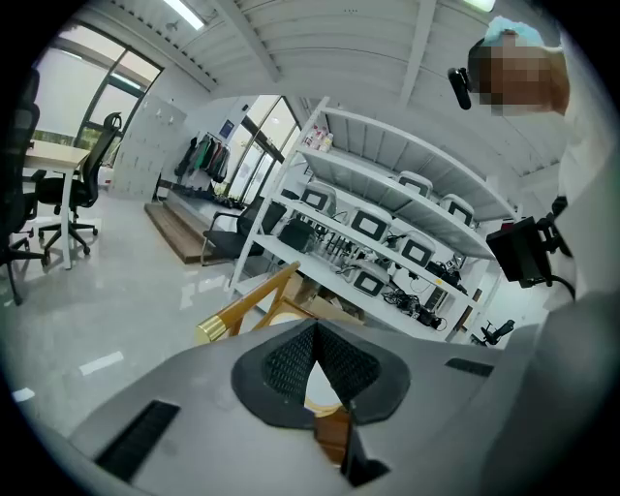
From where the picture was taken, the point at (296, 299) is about 114.9 cm away.
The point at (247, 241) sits 113.4 cm from the camera.
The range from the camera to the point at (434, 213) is 87.7 cm.
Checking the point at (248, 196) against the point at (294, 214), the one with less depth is the point at (294, 214).
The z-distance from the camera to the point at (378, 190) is 111.7 cm.
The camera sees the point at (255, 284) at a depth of 134.0 cm.
